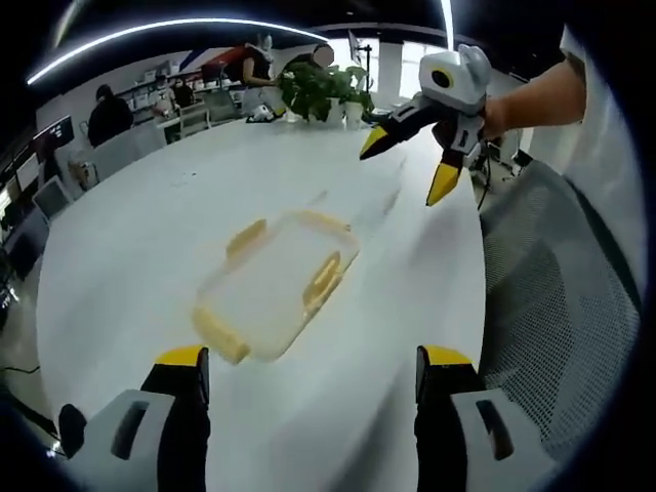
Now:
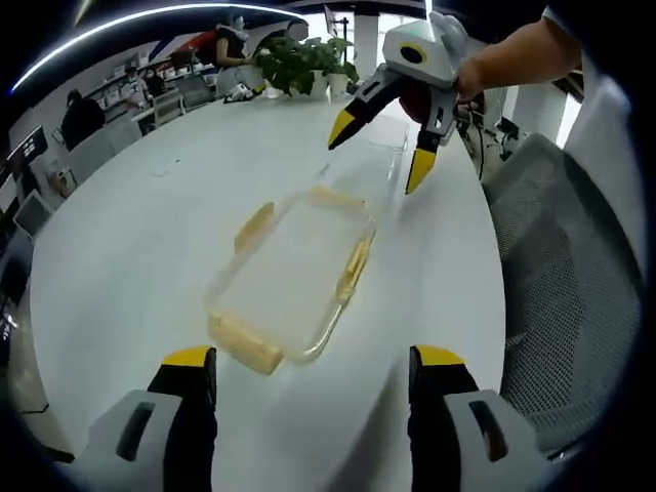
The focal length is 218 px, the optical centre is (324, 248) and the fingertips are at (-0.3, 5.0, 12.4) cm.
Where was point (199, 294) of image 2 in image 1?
[190, 295]
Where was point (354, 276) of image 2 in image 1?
[324, 290]
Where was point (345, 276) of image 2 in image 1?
[312, 288]
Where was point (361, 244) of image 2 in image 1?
[332, 262]
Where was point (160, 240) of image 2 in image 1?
[166, 243]
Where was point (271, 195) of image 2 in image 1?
[268, 213]
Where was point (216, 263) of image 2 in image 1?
[208, 267]
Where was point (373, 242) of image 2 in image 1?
[354, 263]
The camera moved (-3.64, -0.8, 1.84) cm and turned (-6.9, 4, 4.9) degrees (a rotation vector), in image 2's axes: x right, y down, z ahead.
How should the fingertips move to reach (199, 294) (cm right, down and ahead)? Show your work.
Match in image 1: (190, 295)
Lens distortion: too large to triangulate
Estimated depth ≈ 17.4 cm
Right of the camera ≈ -11.5 cm
Down from the camera ≈ 4.3 cm
Offset = (right, down, depth) - fingertips = (-11.5, 4.3, 17.4) - (-0.3, 5.0, 12.4) = (-11.2, -0.7, 5.0) cm
If I closed now, would that point be between the fingertips? no
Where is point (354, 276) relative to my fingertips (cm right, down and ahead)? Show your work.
Match in image 1: (324, 290)
Lens distortion: small
Without the rotation = (324, 290) rotated by (6.9, -4, -4.9) degrees = (311, 264)
Shift in x = 311 - 354 = -43 px
Pixels from centre = 311 - 324 = -13 px
Depth = (focal length · move right - pixels from centre · move ahead) / shift = (218 · (-3.64) - (-13) · 1.84) / (-43) = (-793.52 - (-23.92)) / (-43) = -769.6 / (-43) = 17.9 cm
Right of the camera = (x - centre x) · depth / focal length = (354 - 324) · 17.9 / 218 = 2.5 cm
Down from the camera = (y - centre y) · depth / focal length = (276 - 248) · 17.9 / 218 = 2.3 cm
Offset = (right, down, depth) - fingertips = (2.5, 2.3, 17.9) - (-0.3, 5.0, 12.4) = (2.8, -2.7, 5.5) cm
If I closed now, would that point be between the fingertips? no
